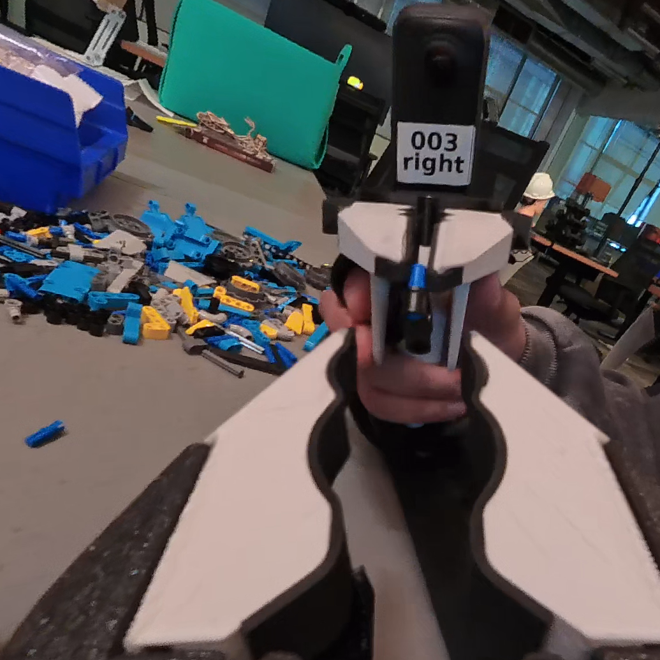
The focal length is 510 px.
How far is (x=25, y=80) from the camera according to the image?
0.430m

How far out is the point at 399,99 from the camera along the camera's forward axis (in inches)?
10.23

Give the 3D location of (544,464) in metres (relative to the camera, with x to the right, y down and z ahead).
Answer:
(0.037, 0.024, 0.081)

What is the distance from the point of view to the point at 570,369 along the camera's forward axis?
35.0 cm

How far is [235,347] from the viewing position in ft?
1.242

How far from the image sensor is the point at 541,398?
0.324 feet

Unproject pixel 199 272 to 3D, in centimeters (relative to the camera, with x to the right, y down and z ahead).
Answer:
(-10.8, -4.4, 48.6)

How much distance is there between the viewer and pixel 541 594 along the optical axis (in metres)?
0.060

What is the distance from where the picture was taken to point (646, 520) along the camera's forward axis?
6.8 cm

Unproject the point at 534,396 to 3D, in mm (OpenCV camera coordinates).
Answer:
(42, 14, 99)

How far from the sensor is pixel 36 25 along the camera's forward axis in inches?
134.00

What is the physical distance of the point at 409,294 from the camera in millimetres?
141
